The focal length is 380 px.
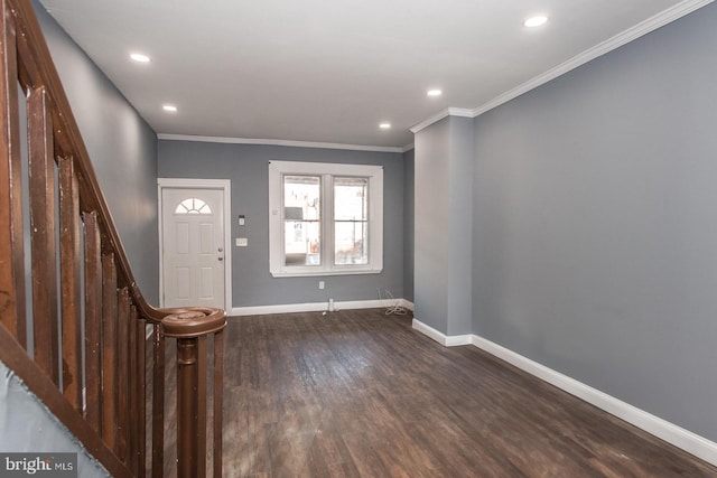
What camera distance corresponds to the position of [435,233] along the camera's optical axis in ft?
14.7

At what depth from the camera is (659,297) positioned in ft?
8.00

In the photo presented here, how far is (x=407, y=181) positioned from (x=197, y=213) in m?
3.21

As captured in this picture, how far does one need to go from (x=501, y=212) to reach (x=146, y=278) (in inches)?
159

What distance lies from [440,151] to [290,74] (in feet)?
6.31

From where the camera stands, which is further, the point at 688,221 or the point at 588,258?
the point at 588,258

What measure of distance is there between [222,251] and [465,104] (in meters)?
3.81

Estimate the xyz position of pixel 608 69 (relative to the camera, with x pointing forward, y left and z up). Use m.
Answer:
(2.75, -1.79, 1.21)

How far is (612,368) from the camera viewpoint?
2748 millimetres

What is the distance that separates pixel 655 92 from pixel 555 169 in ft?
2.90

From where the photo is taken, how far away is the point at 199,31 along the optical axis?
254 cm

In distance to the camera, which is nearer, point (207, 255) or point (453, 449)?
point (453, 449)

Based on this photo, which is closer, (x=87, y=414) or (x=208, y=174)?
(x=87, y=414)

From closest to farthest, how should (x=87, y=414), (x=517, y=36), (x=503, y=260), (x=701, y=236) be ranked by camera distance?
(x=87, y=414), (x=701, y=236), (x=517, y=36), (x=503, y=260)

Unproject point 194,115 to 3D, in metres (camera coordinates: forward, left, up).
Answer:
(4.42, 1.89, 1.42)

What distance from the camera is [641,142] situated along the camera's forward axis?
254cm

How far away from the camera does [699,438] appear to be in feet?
7.31

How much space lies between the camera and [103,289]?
1158mm

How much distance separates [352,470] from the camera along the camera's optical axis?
2.12 meters

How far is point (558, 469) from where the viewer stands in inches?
83.7

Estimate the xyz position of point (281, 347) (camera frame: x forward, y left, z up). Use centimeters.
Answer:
(421, 84, -119)

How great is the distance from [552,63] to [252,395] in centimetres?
354

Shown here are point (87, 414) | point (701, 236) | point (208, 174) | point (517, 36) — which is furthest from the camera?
point (208, 174)
